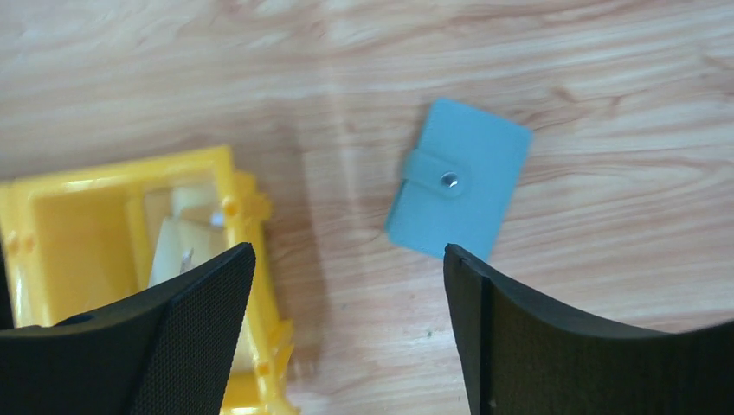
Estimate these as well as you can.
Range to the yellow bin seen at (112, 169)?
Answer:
Approx. 19.7 cm
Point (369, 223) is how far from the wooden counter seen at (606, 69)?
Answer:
Approx. 21.1 cm
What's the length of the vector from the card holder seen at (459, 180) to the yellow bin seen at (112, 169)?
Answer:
Approx. 20.3 cm
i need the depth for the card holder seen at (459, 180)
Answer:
Approx. 24.7 cm
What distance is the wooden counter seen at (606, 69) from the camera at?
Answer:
Approx. 27.6 cm
